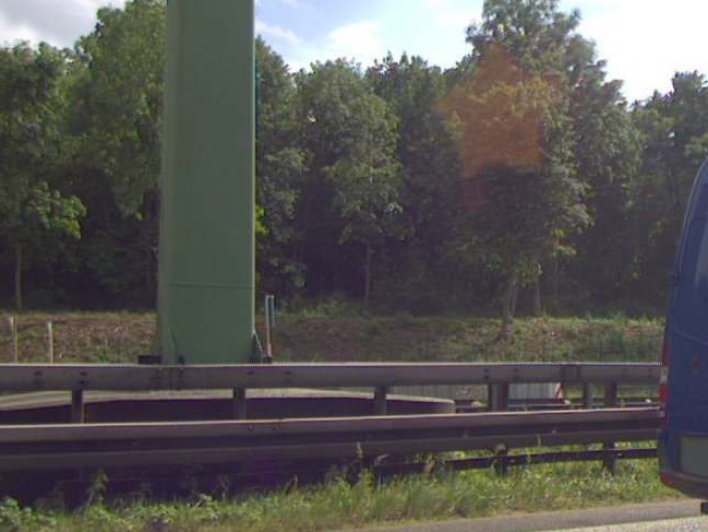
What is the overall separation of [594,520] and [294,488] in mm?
2266

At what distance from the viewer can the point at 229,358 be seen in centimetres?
857

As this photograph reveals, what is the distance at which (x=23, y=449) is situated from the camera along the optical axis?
7.42m

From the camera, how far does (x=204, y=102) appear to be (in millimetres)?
9392

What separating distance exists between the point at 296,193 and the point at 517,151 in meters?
17.7

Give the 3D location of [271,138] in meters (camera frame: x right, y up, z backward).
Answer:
(-4.85, 7.15, -63.27)

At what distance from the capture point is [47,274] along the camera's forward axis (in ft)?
240

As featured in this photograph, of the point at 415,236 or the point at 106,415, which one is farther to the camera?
the point at 415,236

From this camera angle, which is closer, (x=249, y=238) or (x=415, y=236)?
(x=249, y=238)

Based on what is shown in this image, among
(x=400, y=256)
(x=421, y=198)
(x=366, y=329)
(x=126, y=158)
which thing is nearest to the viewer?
(x=126, y=158)

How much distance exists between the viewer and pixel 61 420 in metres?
7.59

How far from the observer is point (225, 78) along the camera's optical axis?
9.41m

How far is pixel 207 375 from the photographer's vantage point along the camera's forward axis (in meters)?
8.37

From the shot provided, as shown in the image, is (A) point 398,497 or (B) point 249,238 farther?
(B) point 249,238

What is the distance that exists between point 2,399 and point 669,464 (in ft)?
15.5

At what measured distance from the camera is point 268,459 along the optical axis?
888cm

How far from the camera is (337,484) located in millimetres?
8295

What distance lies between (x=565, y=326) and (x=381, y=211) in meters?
12.7

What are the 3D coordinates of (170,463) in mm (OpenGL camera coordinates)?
(-1449, -1502, -8446)

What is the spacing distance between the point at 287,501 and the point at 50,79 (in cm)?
4772

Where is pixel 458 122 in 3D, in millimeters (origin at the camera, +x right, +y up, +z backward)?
(4820, 6336, -50002)

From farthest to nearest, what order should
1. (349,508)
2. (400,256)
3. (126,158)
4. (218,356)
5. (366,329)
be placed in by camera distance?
(400,256), (366,329), (126,158), (218,356), (349,508)

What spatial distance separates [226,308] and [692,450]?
449 centimetres
